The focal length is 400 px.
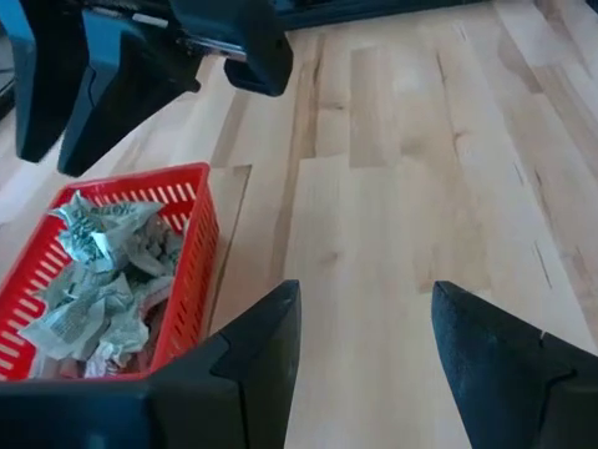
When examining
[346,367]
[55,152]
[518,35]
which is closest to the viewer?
[346,367]

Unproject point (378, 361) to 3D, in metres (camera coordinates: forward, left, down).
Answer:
(0.220, -0.044, 0.076)

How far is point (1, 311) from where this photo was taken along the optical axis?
238 mm

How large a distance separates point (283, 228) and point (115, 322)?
4.99 inches

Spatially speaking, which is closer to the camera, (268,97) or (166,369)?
(166,369)

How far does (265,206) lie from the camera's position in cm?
32.4

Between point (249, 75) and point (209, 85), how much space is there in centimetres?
29.2

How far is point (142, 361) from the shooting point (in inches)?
8.75

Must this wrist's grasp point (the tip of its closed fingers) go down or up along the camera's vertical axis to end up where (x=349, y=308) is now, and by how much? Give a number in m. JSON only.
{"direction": "down", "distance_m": 0.032}

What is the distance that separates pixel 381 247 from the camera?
0.891ft

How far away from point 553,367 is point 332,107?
366 mm

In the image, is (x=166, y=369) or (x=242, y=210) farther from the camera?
(x=242, y=210)

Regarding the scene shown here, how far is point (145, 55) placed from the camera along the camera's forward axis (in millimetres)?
193

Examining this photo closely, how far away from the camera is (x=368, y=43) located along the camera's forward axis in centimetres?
47.5

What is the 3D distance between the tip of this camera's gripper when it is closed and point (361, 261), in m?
0.16

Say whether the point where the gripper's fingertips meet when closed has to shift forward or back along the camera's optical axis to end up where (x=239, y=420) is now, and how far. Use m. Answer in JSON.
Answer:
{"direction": "back", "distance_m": 0.050}

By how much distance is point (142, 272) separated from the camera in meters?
0.26

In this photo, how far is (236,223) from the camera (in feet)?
1.04

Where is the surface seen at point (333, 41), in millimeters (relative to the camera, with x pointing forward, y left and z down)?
(496, -43, -225)

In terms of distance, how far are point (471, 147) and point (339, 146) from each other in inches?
4.37

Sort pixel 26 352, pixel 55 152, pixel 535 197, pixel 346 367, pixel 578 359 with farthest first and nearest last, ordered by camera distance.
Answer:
pixel 55 152 → pixel 535 197 → pixel 26 352 → pixel 346 367 → pixel 578 359

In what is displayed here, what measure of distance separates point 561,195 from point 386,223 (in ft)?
0.40

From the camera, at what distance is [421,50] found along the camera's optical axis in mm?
438

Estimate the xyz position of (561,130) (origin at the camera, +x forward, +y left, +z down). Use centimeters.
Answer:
(30.7, -21.1, -7.6)

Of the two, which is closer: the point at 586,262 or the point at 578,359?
the point at 578,359

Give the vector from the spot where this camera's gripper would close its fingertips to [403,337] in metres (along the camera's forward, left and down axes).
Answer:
(0.118, -0.041, 0.044)

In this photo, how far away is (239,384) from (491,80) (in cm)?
40.3
